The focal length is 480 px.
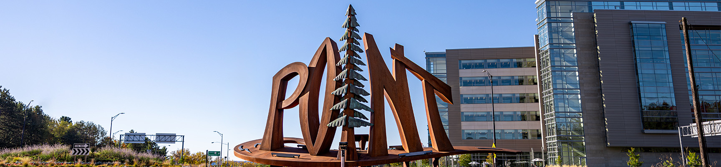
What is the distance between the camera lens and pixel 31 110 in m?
71.9

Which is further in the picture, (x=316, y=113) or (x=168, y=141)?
(x=168, y=141)

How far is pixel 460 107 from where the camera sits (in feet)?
189

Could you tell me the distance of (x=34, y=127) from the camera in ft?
219

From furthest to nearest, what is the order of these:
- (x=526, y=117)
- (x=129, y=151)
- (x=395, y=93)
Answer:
(x=526, y=117), (x=129, y=151), (x=395, y=93)

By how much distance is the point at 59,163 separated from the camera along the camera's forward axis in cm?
3478

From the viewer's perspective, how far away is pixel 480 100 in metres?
57.4

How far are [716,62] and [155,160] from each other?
56.1 m

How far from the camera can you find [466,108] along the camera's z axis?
57.4m

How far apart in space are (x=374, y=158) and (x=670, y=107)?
135ft

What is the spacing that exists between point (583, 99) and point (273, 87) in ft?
123

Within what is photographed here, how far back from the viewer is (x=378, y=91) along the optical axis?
2061cm

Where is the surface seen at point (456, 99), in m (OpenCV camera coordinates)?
(11.55, 1.89, 57.81)

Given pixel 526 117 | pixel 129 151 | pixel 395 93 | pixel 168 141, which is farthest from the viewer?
pixel 168 141

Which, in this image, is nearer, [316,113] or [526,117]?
[316,113]

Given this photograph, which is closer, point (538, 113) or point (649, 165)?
point (649, 165)

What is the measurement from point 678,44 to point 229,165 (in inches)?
1931

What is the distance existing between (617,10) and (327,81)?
41.0 m

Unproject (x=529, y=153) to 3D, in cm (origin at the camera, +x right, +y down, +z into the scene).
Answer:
(1993, 823, 5647)

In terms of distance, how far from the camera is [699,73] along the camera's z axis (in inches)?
1930

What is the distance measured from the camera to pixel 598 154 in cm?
4809

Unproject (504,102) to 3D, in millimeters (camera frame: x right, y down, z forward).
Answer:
(17060, 2253, 56906)

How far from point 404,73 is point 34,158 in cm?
3124
